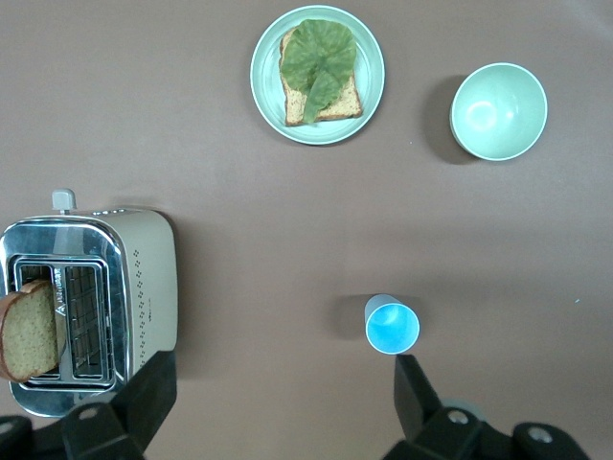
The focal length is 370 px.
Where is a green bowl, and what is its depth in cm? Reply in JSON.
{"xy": [499, 110], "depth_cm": 56.0}
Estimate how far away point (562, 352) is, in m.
0.62
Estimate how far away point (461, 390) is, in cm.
63.2
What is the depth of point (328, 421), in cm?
64.2
